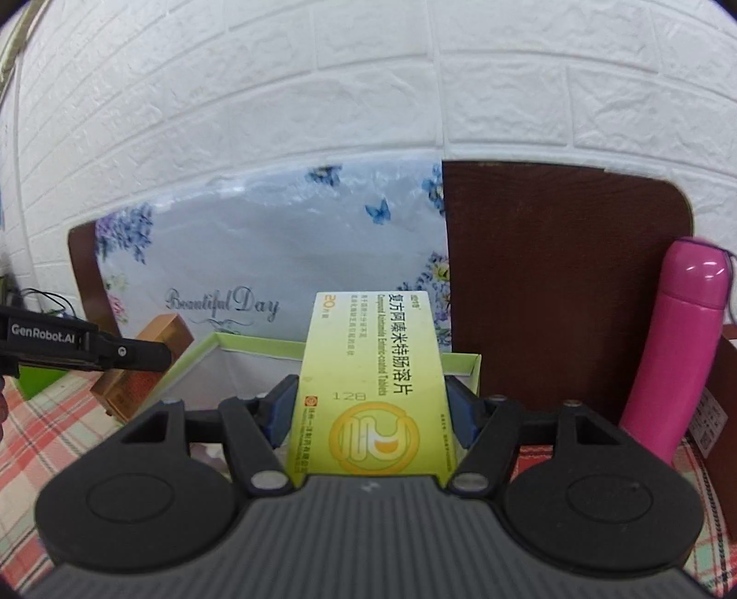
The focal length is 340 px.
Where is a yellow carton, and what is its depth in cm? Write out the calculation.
Pixel: (372, 404)
Edges: (299, 387), (444, 387)
Size in pixels = 444 - 299 = 145 px
Actual size: about 5.4 cm
Distance from the camera = focal length * actual size / size in pixels = 340 * 5.4 / 145 = 12.7 cm
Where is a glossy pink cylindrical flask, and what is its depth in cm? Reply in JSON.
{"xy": [656, 381], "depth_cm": 17.7}
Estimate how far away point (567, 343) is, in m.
0.243
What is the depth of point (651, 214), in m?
0.188
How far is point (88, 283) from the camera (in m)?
0.443
